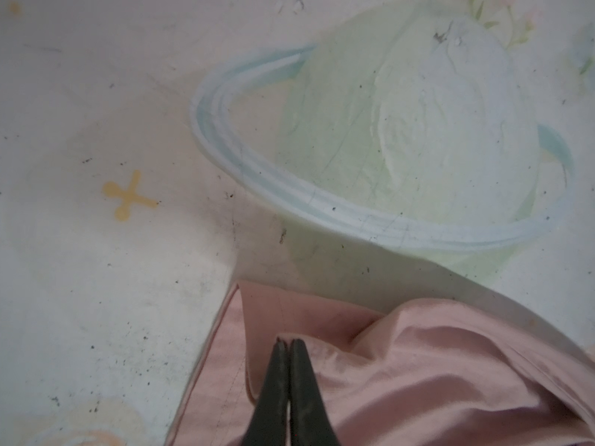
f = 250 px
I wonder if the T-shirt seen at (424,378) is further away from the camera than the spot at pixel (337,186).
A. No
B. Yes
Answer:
B. Yes
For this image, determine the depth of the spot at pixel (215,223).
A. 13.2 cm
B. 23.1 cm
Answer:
A. 13.2 cm
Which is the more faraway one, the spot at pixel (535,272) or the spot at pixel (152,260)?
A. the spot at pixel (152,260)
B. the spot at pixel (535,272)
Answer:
B. the spot at pixel (535,272)
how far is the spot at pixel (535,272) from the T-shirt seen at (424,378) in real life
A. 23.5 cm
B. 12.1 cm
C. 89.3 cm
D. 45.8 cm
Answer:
B. 12.1 cm
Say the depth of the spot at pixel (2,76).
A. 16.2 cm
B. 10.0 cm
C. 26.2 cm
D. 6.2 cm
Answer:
B. 10.0 cm
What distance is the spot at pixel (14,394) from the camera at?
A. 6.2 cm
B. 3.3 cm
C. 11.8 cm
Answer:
C. 11.8 cm
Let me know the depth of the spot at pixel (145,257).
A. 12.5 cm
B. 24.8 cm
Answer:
A. 12.5 cm
